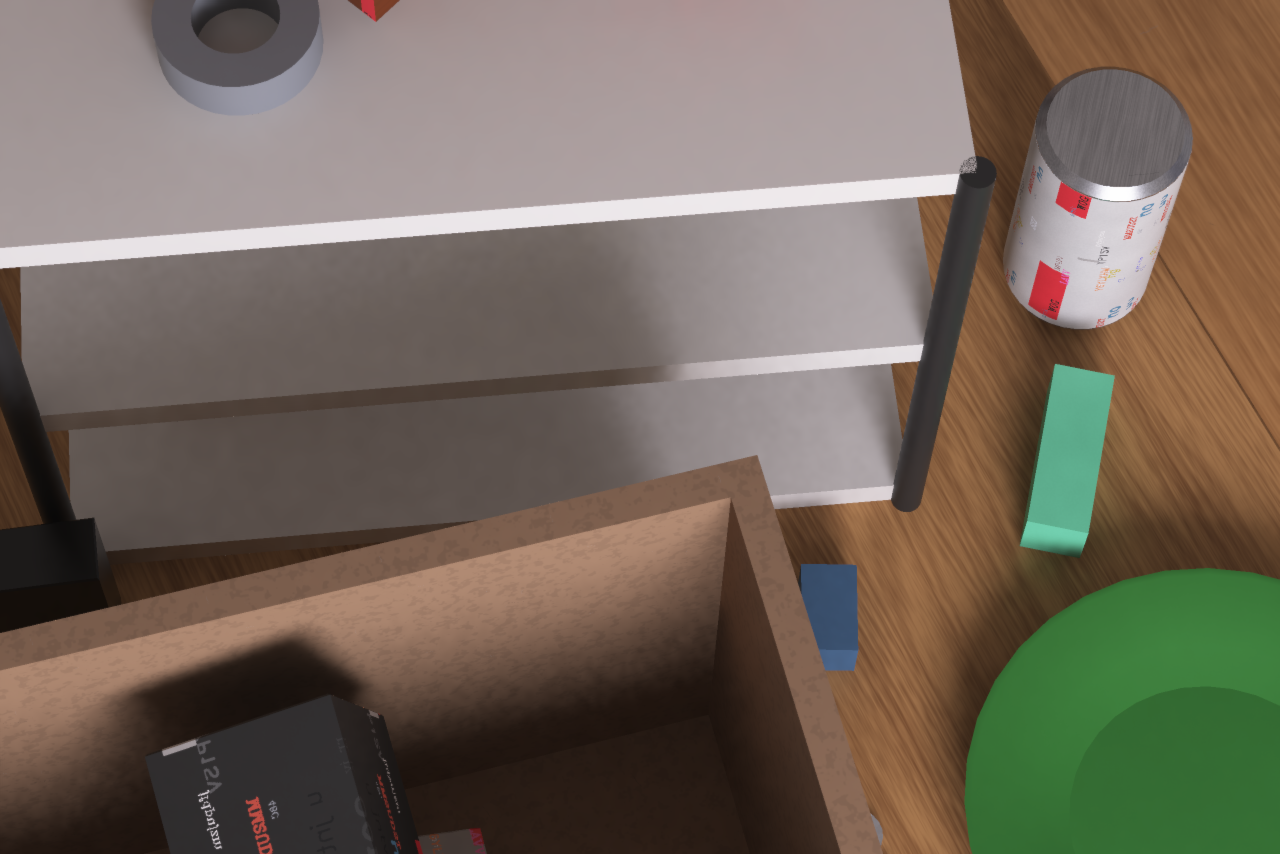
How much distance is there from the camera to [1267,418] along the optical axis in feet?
6.873

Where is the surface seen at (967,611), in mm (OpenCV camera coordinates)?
(141, 79, 1353)

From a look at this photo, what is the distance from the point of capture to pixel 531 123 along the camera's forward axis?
113.4cm

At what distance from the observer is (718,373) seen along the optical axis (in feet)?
4.103

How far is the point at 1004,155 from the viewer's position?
1.455 m

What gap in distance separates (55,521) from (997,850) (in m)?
0.409

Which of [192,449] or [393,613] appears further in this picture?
[192,449]

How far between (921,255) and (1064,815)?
24.3cm

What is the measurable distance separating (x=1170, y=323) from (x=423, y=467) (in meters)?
0.342

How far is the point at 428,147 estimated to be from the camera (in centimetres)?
112.9

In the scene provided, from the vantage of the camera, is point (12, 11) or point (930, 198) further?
point (930, 198)

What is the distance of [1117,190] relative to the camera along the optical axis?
51.44 inches

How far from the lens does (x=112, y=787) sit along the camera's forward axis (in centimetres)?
122.2

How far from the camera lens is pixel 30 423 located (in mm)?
1218

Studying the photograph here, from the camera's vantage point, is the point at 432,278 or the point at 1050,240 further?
the point at 1050,240

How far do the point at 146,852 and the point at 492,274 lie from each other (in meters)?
0.279

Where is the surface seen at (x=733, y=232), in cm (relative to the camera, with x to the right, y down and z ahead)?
(3.8, -7.8, 126.7)

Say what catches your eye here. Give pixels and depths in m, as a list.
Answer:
- block [832,611]: 1.327 m
- can [1095,196]: 1.308 m
